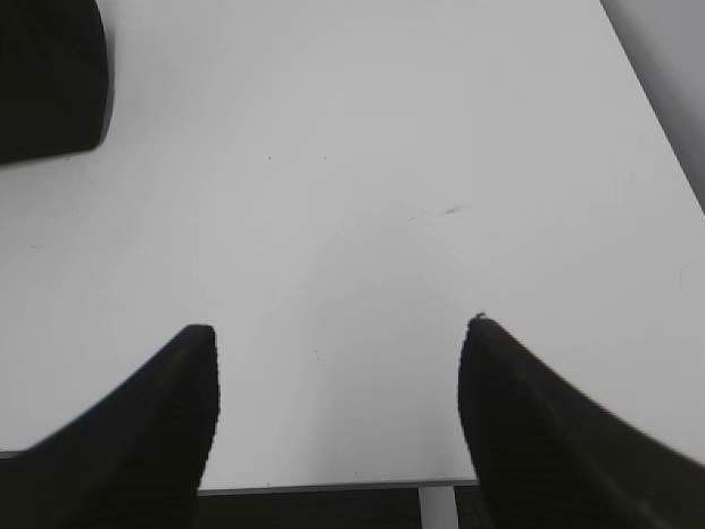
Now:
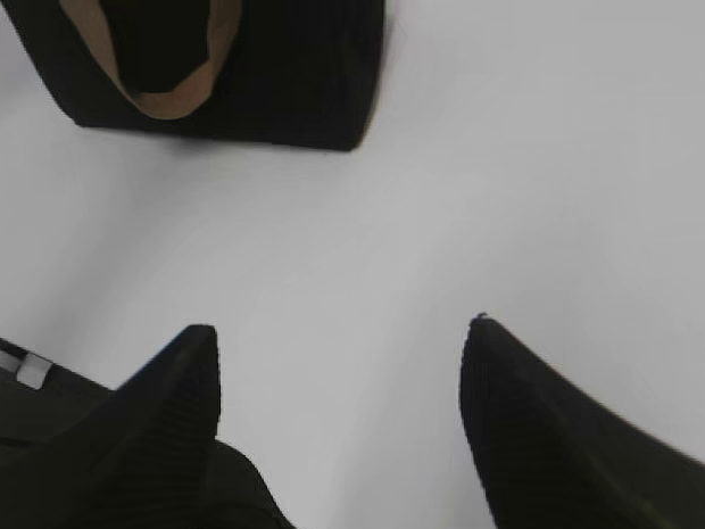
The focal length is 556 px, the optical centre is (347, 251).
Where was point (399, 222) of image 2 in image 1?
[162, 198]
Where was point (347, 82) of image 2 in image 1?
[62, 77]
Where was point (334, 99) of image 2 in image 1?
[55, 97]
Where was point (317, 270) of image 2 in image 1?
[88, 265]
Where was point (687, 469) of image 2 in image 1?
on the gripper
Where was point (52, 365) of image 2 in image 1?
out of view
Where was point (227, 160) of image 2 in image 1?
out of view
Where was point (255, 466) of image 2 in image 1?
hidden
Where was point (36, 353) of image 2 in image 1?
out of view
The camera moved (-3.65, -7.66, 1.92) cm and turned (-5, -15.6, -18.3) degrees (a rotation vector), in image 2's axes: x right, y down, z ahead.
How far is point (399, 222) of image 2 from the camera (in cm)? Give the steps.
In image 1: (162, 198)
Lens distortion: small
Corrected for the turn = (162, 198) rotated by (5, 15.6, 18.3) degrees = (348, 122)
Shift in y = 122 - 222 = -100 px
Pixels from centre = 122 - 251 = -129 px
Depth = (focal length * move down - pixels from centre * move ahead) / shift = (556 * (-7.66) - (-129) * 1.92) / (-100) = (-4258.96 - (-247.68)) / (-100) = -4011.28 / (-100) = 40.1 cm
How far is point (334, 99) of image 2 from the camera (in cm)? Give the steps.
In image 1: (55, 97)
Lens distortion: small
Corrected for the turn = (55, 97) rotated by (5, 15.6, 18.3) degrees = (284, 2)
Shift in y = 2 - 99 = -97 px
Pixels from centre = 2 - 251 = -249 px
Depth = (focal length * move down - pixels from centre * move ahead) / shift = (556 * (-7.66) - (-249) * 1.92) / (-97) = (-4258.96 - (-478.08)) / (-97) = -3780.88 / (-97) = 39.0 cm
